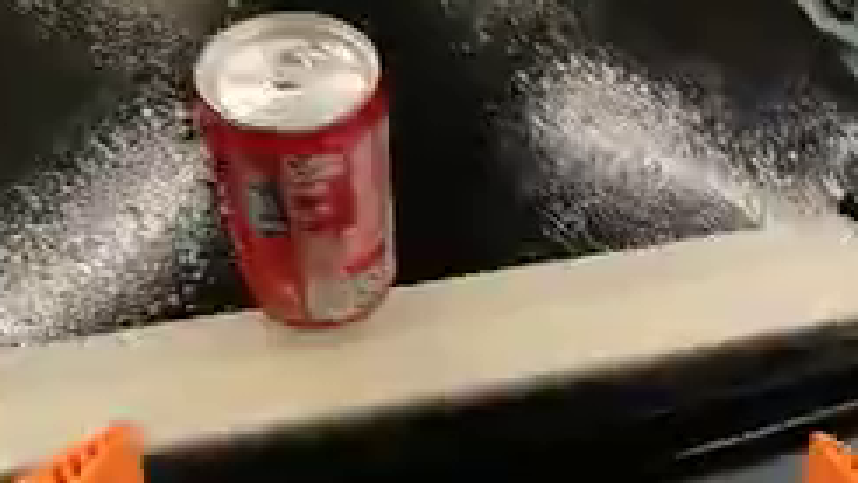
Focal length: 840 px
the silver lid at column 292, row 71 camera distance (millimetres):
259
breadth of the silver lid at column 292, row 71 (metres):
0.06
